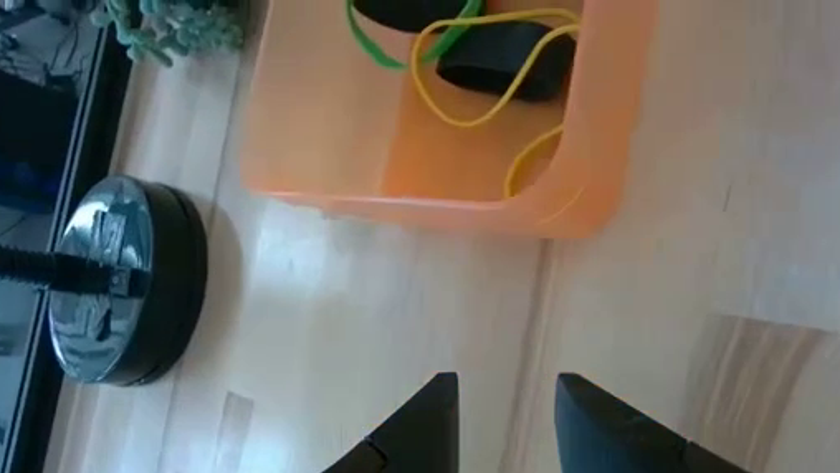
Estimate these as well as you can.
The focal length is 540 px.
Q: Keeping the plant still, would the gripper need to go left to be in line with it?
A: Yes
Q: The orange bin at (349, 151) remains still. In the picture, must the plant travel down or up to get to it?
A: down
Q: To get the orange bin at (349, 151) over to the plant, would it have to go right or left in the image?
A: left
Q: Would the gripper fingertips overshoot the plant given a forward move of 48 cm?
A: Yes
